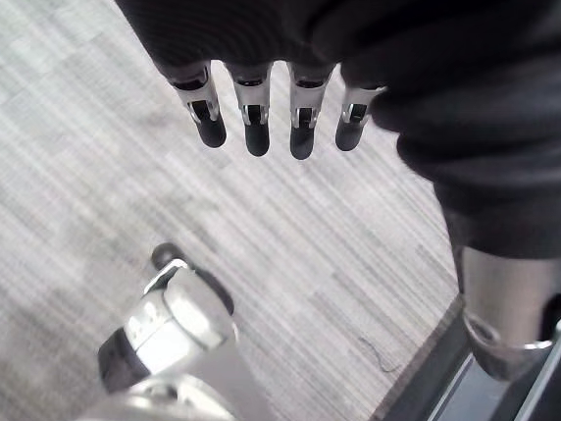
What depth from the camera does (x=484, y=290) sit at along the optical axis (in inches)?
2.98

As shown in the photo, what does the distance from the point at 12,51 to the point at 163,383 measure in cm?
66.7

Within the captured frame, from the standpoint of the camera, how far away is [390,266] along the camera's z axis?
0.63m

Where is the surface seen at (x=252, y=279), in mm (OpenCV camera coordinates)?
(-54, 134, 576)

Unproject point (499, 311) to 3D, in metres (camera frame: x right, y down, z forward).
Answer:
(0.058, 0.027, 0.075)

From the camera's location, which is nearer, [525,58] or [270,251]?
[525,58]

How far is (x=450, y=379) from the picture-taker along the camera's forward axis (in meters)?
0.51

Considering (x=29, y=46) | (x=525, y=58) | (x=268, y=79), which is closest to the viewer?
(x=525, y=58)

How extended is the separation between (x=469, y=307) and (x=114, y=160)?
0.60 meters

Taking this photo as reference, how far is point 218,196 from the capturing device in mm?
585

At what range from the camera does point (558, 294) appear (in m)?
0.07

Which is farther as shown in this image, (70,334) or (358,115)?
(70,334)

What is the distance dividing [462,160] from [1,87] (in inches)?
29.00

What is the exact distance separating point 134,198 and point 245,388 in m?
0.43

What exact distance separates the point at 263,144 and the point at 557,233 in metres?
0.15

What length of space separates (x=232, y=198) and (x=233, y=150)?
0.319ft

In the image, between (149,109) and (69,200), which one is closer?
(69,200)

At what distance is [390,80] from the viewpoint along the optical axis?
0.06 metres

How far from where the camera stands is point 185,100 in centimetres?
14.4

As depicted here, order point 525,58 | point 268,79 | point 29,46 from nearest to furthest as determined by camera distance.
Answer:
point 525,58 → point 268,79 → point 29,46

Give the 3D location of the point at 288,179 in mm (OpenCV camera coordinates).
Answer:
(18, -65, 616)

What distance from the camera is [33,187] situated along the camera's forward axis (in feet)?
1.73

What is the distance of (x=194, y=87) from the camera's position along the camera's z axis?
13.1 centimetres
